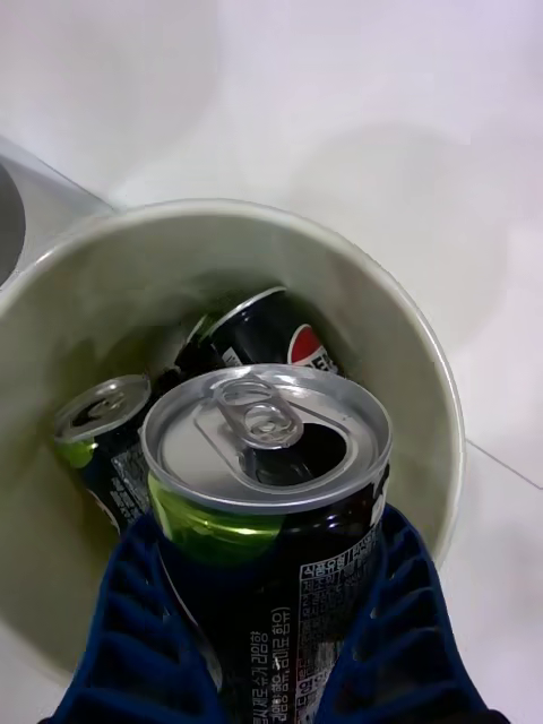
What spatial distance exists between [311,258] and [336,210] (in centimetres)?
23.8

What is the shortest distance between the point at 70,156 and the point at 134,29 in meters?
0.126

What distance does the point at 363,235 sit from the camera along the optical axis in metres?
0.412

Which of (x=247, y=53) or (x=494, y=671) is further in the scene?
(x=494, y=671)

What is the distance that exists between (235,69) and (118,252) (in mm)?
306

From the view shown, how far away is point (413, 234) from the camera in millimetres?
417

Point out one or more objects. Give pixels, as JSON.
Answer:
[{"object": "can", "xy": [266, 475]}]

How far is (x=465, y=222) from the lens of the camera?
0.422 m

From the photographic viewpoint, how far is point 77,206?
388 mm

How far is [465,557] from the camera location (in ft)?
1.390

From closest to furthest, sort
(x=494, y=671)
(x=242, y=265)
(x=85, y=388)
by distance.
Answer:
(x=242, y=265) → (x=85, y=388) → (x=494, y=671)

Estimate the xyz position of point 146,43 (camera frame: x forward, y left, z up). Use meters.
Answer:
(0.390, 0.107, 0.286)

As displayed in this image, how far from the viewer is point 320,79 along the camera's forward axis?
406mm

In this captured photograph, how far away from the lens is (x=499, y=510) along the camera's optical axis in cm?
42.7

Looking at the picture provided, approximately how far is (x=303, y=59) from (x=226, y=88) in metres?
0.077

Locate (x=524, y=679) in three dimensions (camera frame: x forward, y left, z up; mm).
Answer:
(431, -252, -308)

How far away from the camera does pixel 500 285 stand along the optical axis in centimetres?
42.6

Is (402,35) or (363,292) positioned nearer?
(363,292)
